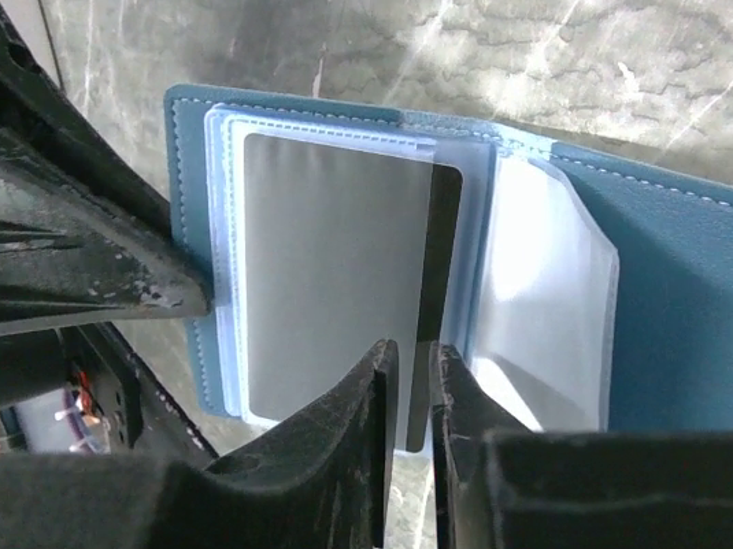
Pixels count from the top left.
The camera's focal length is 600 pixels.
Q: i need the depth for the surface at 215,117
A: 14.7cm
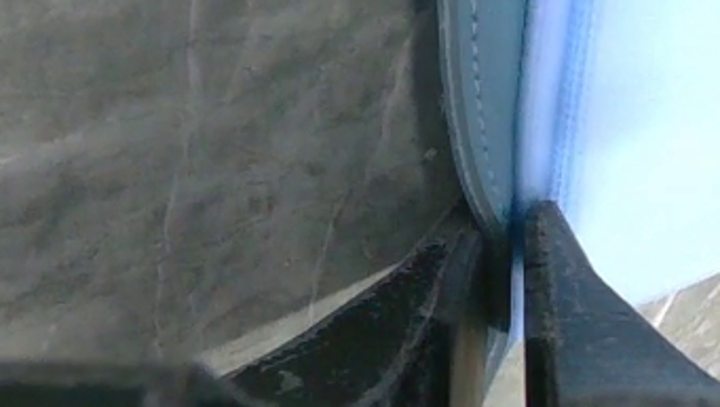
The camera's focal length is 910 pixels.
Q: i need the depth for the surface at 281,327
A: 14.7cm
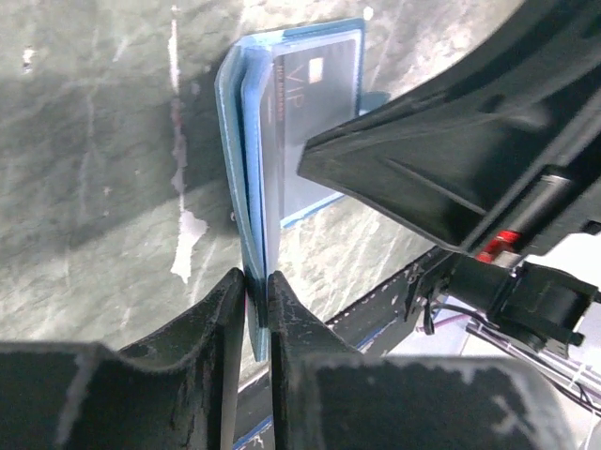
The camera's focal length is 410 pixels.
Q: i need the depth for the surface at 9,311
A: 13.7cm
